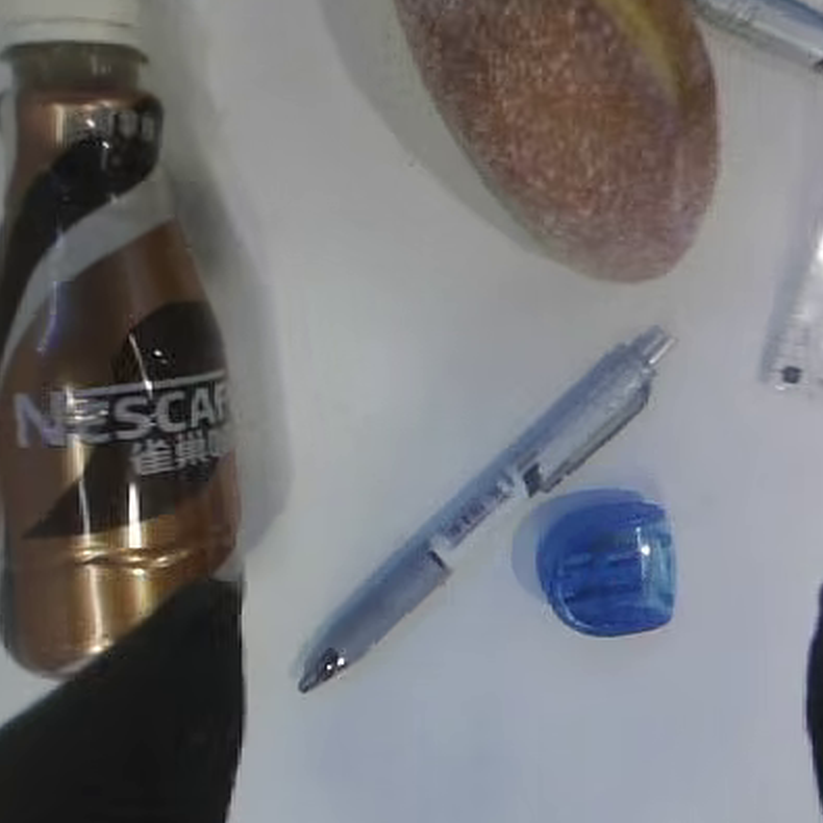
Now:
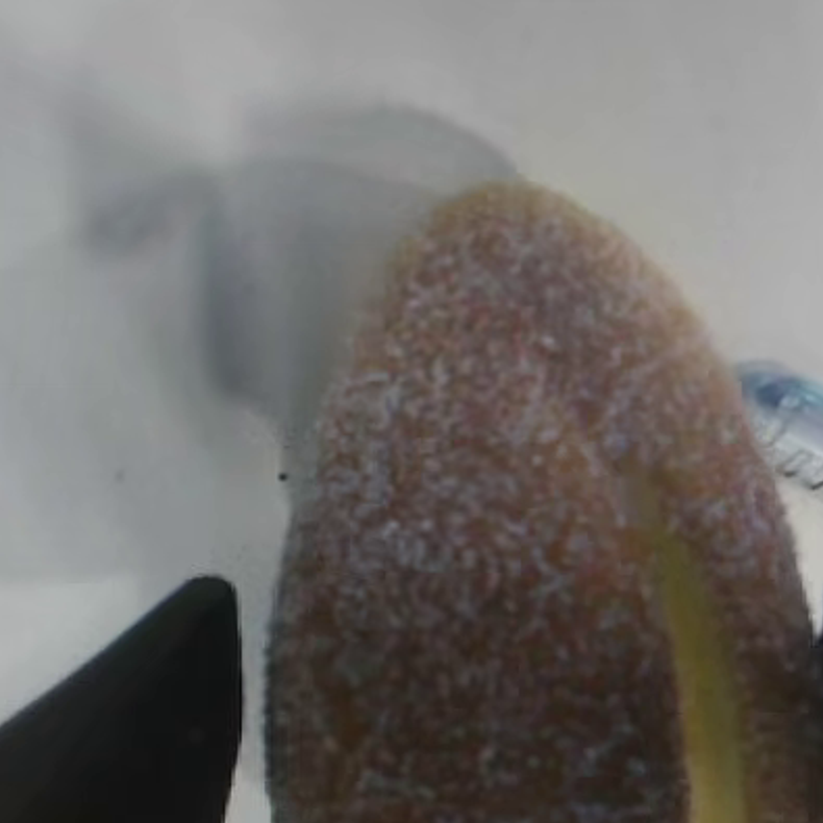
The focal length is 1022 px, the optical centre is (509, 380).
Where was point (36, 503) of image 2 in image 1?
[358, 50]
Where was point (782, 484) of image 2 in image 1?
[733, 33]
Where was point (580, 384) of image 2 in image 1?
out of view
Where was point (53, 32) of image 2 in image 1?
out of view
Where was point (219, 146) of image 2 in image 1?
out of view
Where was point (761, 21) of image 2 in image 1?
out of view
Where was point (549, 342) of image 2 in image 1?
out of view
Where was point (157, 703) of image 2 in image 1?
on the gripper
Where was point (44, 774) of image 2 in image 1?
on the gripper
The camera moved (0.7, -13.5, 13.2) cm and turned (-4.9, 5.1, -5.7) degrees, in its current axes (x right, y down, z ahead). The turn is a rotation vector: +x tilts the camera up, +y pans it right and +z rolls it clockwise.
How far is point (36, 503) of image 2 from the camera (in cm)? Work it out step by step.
Match in image 1: (358, 50)
Lens distortion: small
Without the rotation = (358, 50) rotated by (4.9, -5.1, 5.7) degrees = (297, -75)
Shift in y = -75 − 503 = -578 px
Pixels from centre = -75 − 380 = -455 px
Depth = (focal length × move down − pixels from centre × move ahead) ÷ shift = (1022 × (-13.5) − (-455) × 13.2) ÷ (-578) = (-13797 − (-6006)) ÷ (-578) = -7791 ÷ (-578) = 13.5 cm
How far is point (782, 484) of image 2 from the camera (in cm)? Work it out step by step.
Match in image 1: (733, 33)
Lens distortion: small
Without the rotation = (733, 33) rotated by (4.9, -5.1, 5.7) degrees = (683, -40)
Shift in y = -40 − 484 = -524 px
Pixels from centre = -40 − 380 = -420 px
Depth = (focal length × move down − pixels from centre × move ahead) ÷ shift = (1022 × (-13.5) − (-420) × 13.2) ÷ (-524) = (-13797 − (-5544)) ÷ (-524) = -8253 ÷ (-524) = 15.8 cm
